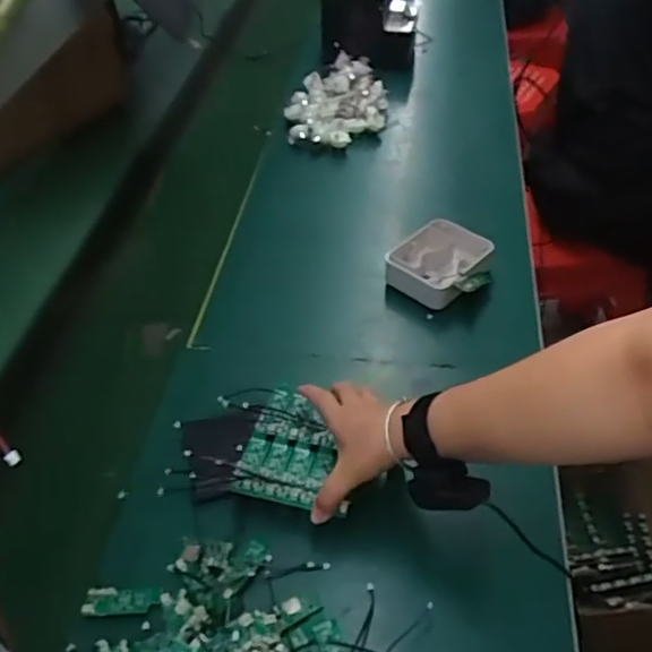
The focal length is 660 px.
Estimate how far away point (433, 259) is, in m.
0.858
